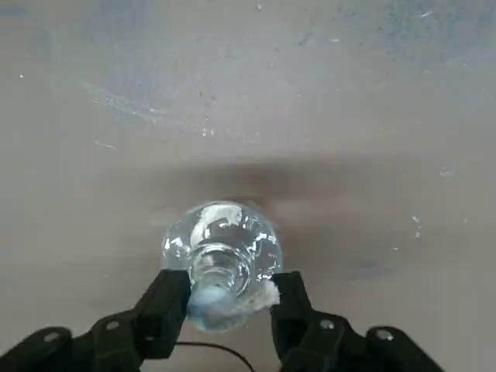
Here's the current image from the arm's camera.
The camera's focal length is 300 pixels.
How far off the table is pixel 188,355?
approximately 0.0 cm

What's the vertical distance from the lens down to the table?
approximately 22.4 cm

